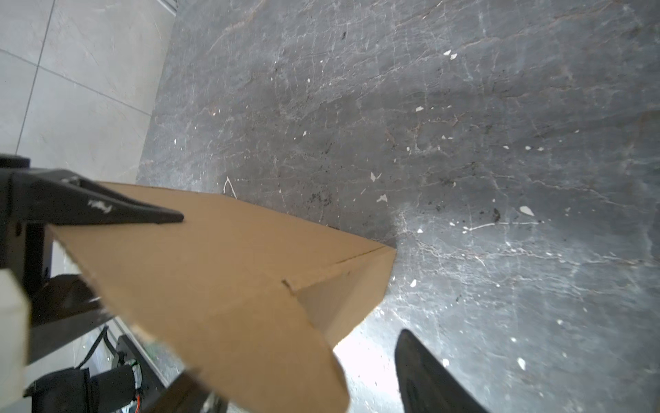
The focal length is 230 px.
Which one is farther, camera-wise: the spot at pixel (68, 294) or the spot at pixel (574, 201)? Answer in JSON.
Answer: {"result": "spot at pixel (574, 201)"}
camera to the spot at pixel (418, 214) distance pls
Answer in inches. Answer in JSON.
Answer: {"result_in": 8.6}
I'm trying to tell which is farther from the camera, the spot at pixel (579, 339) or the spot at pixel (435, 137). Answer in JSON.
Answer: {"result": "spot at pixel (435, 137)"}
What's the range from the camera to the spot at pixel (485, 154), in inches? Answer in JSON.
Answer: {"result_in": 7.7}
